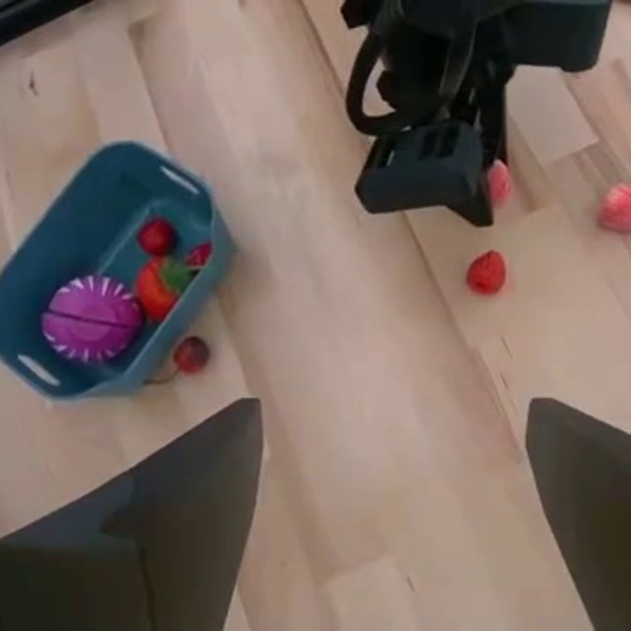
1. Operator check: the strawberry at (488, 265) left or right of TCP?
(a) right
(b) left
a
2. Along the tool's pointing axis, how far past the tip is the strawberry at (488, 265)?
(a) 0.413 metres
(b) 0.711 metres
(c) 0.240 metres
c
3. Do we move right or left to line up with the magenta-purple ball?
(a) right
(b) left
b
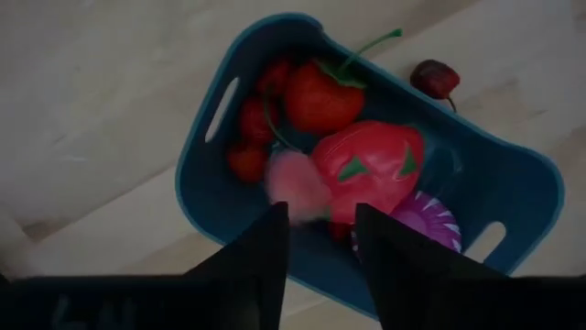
4. Operator check: the red berry at (247, 156) left or right of TCP?
(a) right
(b) left
b
5. Along the tool's pointing axis, how far past the tip is the red berry at (247, 156)?
(a) 0.130 metres
(b) 0.062 metres
b
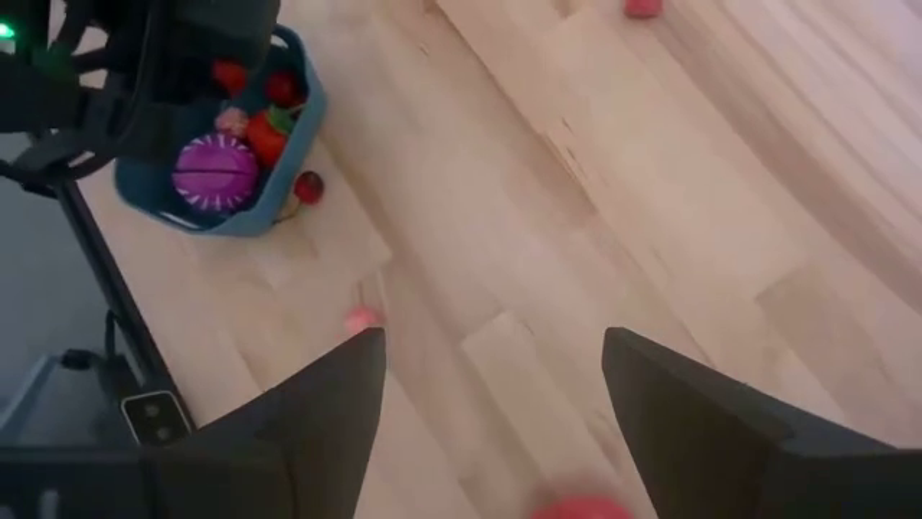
6. Operator check: the magenta-purple ball left or right of TCP?
(a) right
(b) left
b
7. Along the tool's pointing axis, how far past the tip is the magenta-purple ball?
(a) 0.474 metres
(b) 0.957 metres
(c) 1.930 metres
(d) 0.235 metres
d
